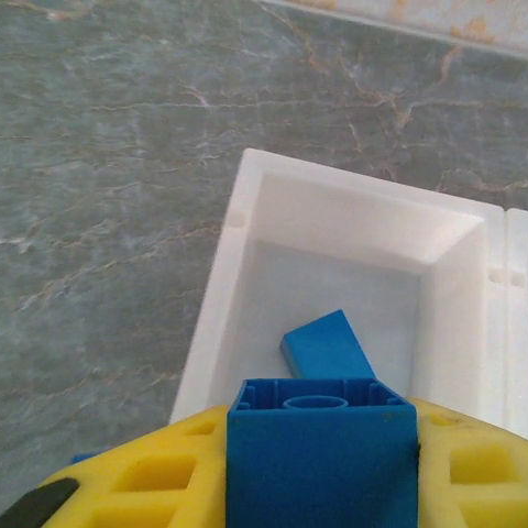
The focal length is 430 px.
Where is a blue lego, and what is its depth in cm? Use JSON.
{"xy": [323, 450], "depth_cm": 6.5}
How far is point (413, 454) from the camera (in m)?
0.07
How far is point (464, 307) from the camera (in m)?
0.20
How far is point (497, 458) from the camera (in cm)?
6.6
